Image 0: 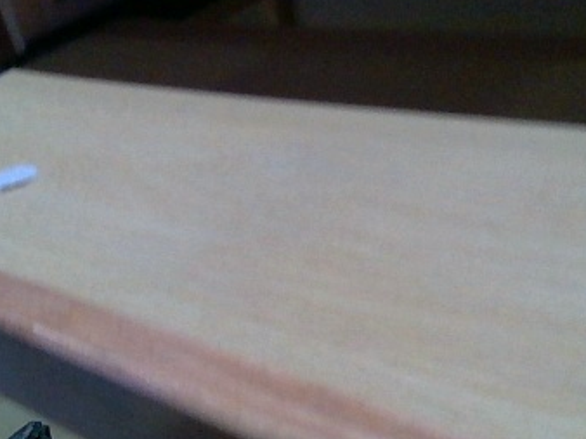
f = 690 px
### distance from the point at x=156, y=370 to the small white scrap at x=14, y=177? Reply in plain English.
21.2 centimetres

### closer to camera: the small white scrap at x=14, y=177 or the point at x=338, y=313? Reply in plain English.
I'd say the point at x=338, y=313.

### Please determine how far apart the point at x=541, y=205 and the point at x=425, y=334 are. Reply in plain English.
Just about 8.2 centimetres.

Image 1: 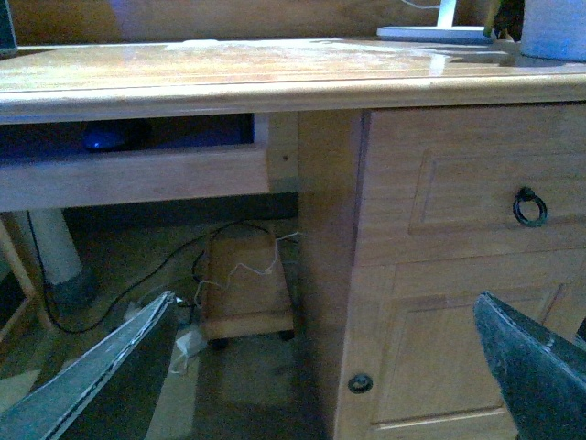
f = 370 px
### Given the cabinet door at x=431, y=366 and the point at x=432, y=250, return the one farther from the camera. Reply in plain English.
The cabinet door at x=431, y=366 is the farther one.

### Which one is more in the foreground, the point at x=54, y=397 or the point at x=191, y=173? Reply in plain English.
The point at x=54, y=397 is in front.

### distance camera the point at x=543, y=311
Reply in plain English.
The camera is 54.7 centimetres from the point at x=543, y=311.

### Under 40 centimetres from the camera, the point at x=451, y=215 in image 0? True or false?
True

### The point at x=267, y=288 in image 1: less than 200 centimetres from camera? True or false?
True

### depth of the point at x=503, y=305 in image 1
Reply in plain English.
Close to 9.2 centimetres.

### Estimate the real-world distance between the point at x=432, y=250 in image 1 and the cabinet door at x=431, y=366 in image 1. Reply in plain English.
Roughly 24.1 centimetres in a straight line.

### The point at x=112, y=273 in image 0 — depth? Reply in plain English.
The camera is 26.5 centimetres from the point at x=112, y=273 in image 0.

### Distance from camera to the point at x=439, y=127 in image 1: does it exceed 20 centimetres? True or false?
True

